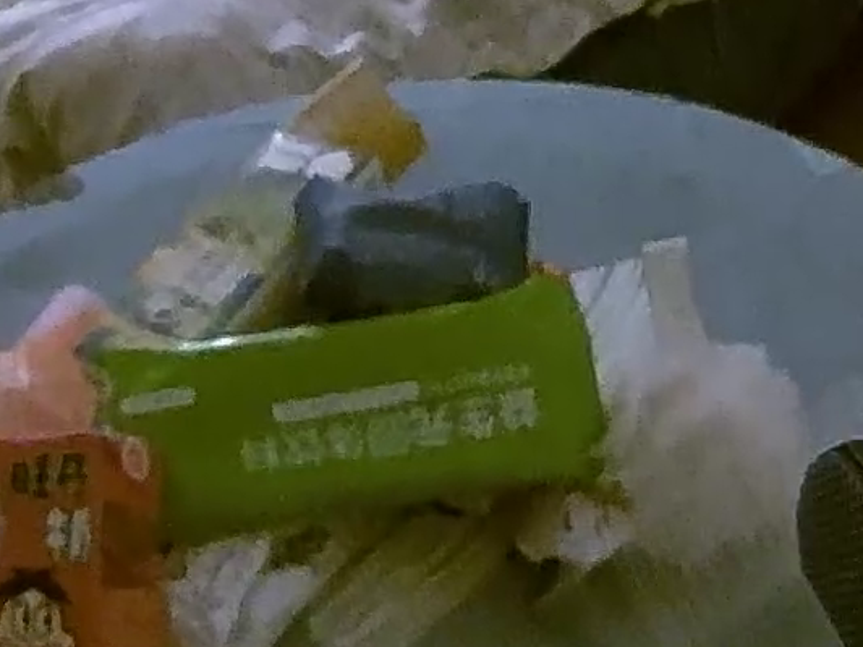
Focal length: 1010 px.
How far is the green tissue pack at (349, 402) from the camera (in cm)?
30.0
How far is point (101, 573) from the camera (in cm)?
24.4
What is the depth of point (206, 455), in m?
0.287
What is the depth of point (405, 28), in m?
0.804
